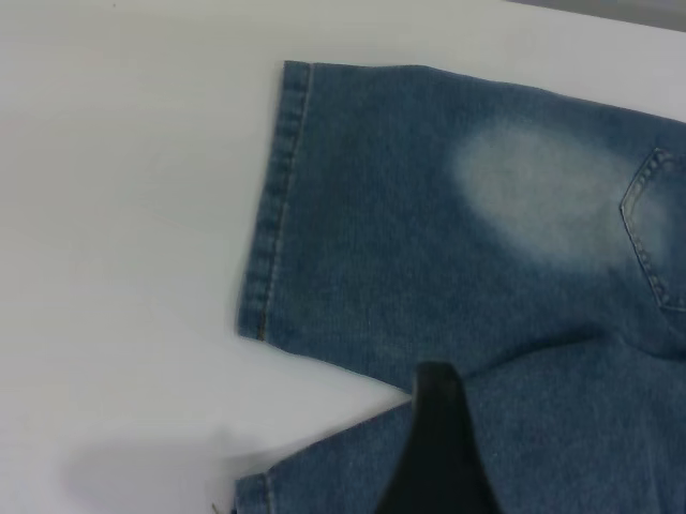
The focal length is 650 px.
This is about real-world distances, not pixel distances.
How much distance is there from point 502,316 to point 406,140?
0.126 metres

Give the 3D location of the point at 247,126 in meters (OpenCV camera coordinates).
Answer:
(-0.064, -0.087, 0.411)

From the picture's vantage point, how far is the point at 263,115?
1.365ft

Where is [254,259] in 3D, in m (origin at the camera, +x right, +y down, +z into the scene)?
(-0.055, -0.003, 0.379)

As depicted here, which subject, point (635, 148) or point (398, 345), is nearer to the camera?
point (398, 345)

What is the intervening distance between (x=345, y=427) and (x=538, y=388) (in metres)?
0.113

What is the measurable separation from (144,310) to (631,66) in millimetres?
398

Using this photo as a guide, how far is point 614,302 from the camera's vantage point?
16.54 inches

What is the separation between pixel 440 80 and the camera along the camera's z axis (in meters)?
0.439

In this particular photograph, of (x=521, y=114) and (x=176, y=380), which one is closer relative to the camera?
(x=176, y=380)

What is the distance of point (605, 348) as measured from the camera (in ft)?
1.277

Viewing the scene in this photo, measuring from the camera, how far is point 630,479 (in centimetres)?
37.8

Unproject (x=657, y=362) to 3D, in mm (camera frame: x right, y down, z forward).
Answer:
(185, 59, 399)

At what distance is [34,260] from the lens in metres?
0.355

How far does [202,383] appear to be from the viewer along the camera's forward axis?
0.354 m

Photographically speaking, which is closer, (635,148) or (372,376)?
(372,376)

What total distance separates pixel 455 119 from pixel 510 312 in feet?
0.436

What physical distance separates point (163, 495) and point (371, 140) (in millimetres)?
237

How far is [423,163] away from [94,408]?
239mm

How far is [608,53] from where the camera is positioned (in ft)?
1.651

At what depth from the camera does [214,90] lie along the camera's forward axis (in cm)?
41.4
